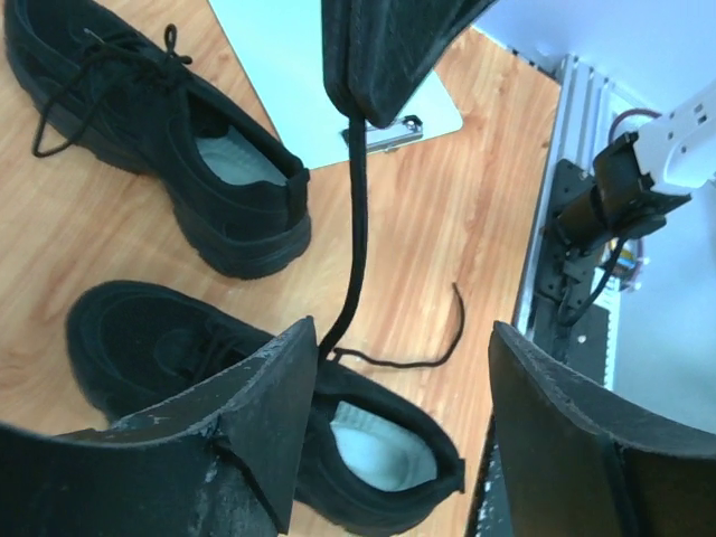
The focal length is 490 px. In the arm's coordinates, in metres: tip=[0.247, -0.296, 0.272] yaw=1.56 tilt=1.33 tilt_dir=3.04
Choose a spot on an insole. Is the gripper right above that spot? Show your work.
Insole: pixel (386, 455)
Where the gripper would land: (282, 425)
Gap right in the image ≈ 0.067 m
Gap up in the image ≈ -0.023 m
Image right, in the arm's axes = (cos(yaw), sin(yaw)) = (cos(1.56), sin(1.56)) = (0.011, 1.000)
Image up, in the arm's axes = (-sin(yaw), cos(yaw)) = (-1.000, 0.011)
Move = gap right × image right + gap up × image up = 0.067 × (0.011, 1.000) + (-0.023) × (-1.000, 0.011) = (0.024, 0.067) m
Goal = tip + move = (0.247, -0.296) + (0.024, 0.067) = (0.271, -0.229) m
Distance to move = √(0.024² + 0.067²) = 0.071 m
Lined up (within 0.02 m)? 0.071 ≥ 0.02, so no
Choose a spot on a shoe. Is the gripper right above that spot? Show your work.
Shoe: pixel (113, 88)
Where the gripper would land: (282, 425)
Gap right in the image ≈ -0.148 m
Gap up in the image ≈ 0.200 m
Image right, in the arm's axes = (cos(yaw), sin(yaw)) = (cos(1.56), sin(1.56)) = (0.011, 1.000)
Image up, in the arm's axes = (-sin(yaw), cos(yaw)) = (-1.000, 0.011)
Move = gap right × image right + gap up × image up = -0.148 × (0.011, 1.000) + 0.200 × (-1.000, 0.011) = (-0.202, -0.146) m
Goal = tip + move = (0.247, -0.296) + (-0.202, -0.146) = (0.045, -0.442) m
Distance to move = √((-0.202)² + (-0.146)²) = 0.249 m
Lined up (within 0.02 m)? 0.249 ≥ 0.02, so no
